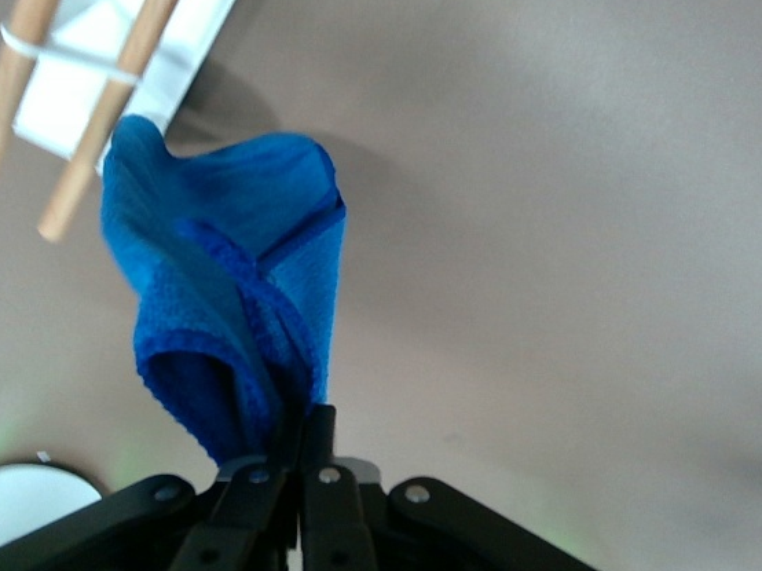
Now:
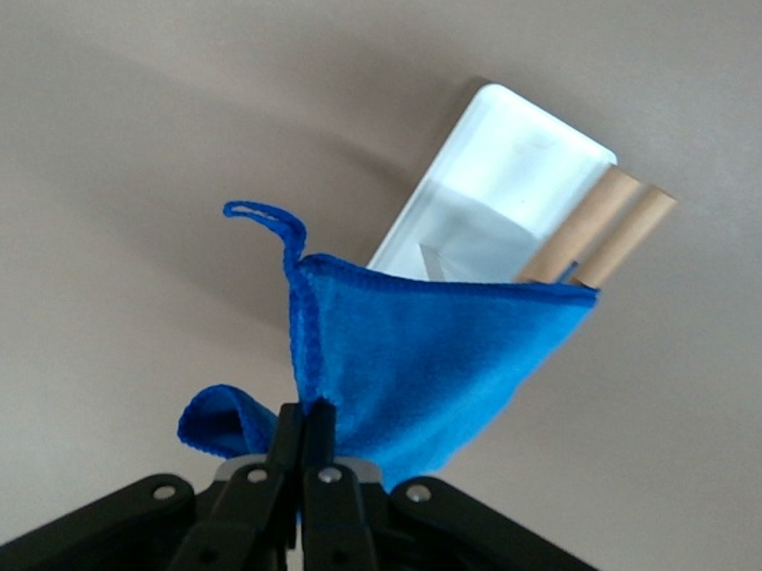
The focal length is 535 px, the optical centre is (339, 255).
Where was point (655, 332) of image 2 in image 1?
[368, 114]
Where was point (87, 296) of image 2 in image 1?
out of view
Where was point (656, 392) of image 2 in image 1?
[378, 187]
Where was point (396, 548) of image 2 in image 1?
on the gripper
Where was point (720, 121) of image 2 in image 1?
out of view
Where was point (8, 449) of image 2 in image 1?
out of view
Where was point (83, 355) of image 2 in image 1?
out of view
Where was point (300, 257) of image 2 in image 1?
moved
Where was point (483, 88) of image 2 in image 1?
out of view
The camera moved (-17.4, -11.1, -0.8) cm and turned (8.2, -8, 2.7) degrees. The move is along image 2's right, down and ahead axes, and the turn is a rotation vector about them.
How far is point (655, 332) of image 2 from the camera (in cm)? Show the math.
In image 1: (368, 114)
Lens distortion: small
Corrected for the turn = (368, 114) rotated by (-8.2, 8, -2.7) degrees = (437, 189)
Shift in x = 437 - 655 = -218 px
Pixels from centre = 437 - 339 = 98 px
Depth = (focal length * move right - pixels from centre * move ahead) / shift = (535 * (-17.4) - 98 * (-0.8)) / (-218) = (-9309 - (-78.4)) / (-218) = -9230.6 / (-218) = 42.3 cm
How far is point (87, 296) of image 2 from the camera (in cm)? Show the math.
In image 1: out of view, so can't triangulate
Depth ~ 40.9 cm
